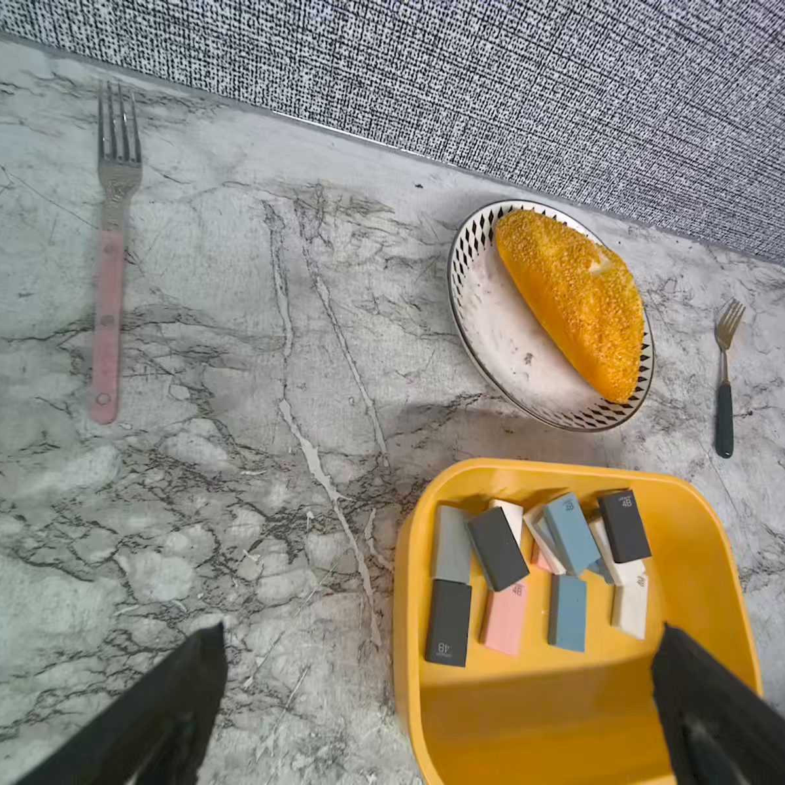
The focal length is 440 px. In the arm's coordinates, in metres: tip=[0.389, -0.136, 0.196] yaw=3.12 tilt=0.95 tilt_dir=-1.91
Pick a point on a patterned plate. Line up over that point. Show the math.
Patterned plate: at (514, 352)
Going straight down, the gripper lands at: (302, 621)
Gap right in the picture ≈ 0.149 m
Gap up in the picture ≈ 0.186 m
Picture right, in the arm's axes = (cos(yaw), sin(yaw)) = (cos(3.12), sin(3.12)) = (-1.000, 0.022)
Picture up, in the arm's axes = (-sin(yaw), cos(yaw)) = (-0.022, -1.000)
Move = gap right · picture right + gap up · picture up = 0.149 · (-1.000, 0.022) + 0.186 · (-0.022, -1.000) = (-0.153, -0.183) m
Target = tip + move = (0.389, -0.136) + (-0.153, -0.183) = (0.236, -0.319) m
Distance to move = √((-0.153)² + (-0.183)²) = 0.239 m
Lined up before the move (within 0.02 m)? 0.239 ≥ 0.02, so no
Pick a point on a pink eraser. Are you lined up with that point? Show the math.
Pink eraser: at (505, 603)
Going straight down, the gripper lands at: (302, 621)
Gap right in the picture ≈ 0.125 m
Gap up in the picture ≈ 0.009 m
Picture right, in the arm's axes = (cos(yaw), sin(yaw)) = (cos(3.12), sin(3.12)) = (-1.000, 0.022)
Picture up, in the arm's axes = (-sin(yaw), cos(yaw)) = (-0.022, -1.000)
Move = gap right · picture right + gap up · picture up = 0.125 · (-1.000, 0.022) + 0.009 · (-0.022, -1.000) = (-0.125, -0.006) m
Target = tip + move = (0.389, -0.136) + (-0.125, -0.006) = (0.264, -0.142) m
Distance to move = √((-0.125)² + (-0.006)²) = 0.125 m
Lined up (within 0.02 m)? 0.125 ≥ 0.02, so no
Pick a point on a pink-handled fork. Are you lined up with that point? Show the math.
Pink-handled fork: at (117, 107)
Going straight down, the gripper lands at: (302, 621)
Gap right in the picture ≈ -0.161 m
Gap up in the picture ≈ 0.304 m
Picture right, in the arm's axes = (cos(yaw), sin(yaw)) = (cos(3.12), sin(3.12)) = (-1.000, 0.022)
Picture up, in the arm's axes = (-sin(yaw), cos(yaw)) = (-0.022, -1.000)
Move = gap right · picture right + gap up · picture up = -0.161 · (-1.000, 0.022) + 0.304 · (-0.022, -1.000) = (0.154, -0.308) m
Target = tip + move = (0.389, -0.136) + (0.154, -0.308) = (0.543, -0.444) m
Distance to move = √(0.154² + (-0.308)²) = 0.344 m
Lined up (within 0.02 m)? 0.344 ≥ 0.02, so no
